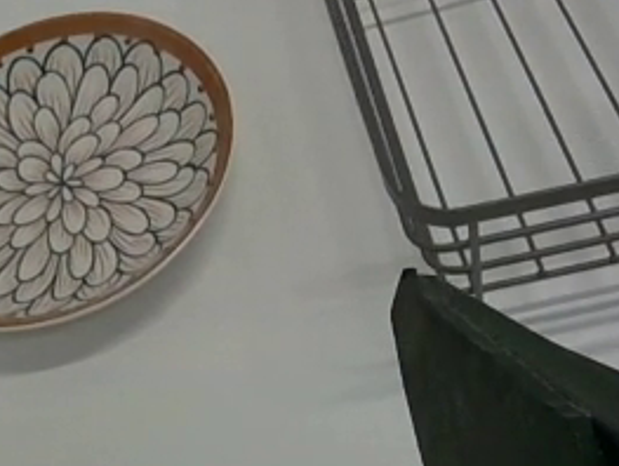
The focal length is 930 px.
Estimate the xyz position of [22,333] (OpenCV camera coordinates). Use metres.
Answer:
(-0.146, 0.051, 0.456)

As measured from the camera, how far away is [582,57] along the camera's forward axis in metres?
0.502

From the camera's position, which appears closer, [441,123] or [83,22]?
[441,123]

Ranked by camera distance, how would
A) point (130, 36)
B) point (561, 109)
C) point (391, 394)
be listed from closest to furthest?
point (391, 394)
point (561, 109)
point (130, 36)

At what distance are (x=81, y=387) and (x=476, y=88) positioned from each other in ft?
0.839

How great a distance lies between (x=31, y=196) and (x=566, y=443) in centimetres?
44.0

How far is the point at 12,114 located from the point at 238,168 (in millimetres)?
142

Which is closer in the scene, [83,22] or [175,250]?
[175,250]

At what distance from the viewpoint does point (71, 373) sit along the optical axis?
0.441m

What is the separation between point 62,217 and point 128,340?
0.083m

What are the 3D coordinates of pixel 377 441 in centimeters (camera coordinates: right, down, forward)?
(2.8, 8.9, 40.7)

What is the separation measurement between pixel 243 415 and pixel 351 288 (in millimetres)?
80

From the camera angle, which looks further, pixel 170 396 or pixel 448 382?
pixel 170 396

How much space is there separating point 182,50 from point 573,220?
227 millimetres

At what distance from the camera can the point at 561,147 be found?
472 millimetres

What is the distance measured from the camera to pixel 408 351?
148 millimetres

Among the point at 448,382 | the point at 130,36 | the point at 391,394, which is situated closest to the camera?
the point at 448,382

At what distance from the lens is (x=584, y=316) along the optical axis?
42.6 centimetres

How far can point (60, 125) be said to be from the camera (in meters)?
0.517

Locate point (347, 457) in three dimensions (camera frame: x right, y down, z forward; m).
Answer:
(0.015, 0.095, 0.405)

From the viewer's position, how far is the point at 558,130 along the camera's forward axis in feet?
1.556

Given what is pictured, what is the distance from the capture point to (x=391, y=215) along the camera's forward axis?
1.530ft

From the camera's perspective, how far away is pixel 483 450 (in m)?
0.114
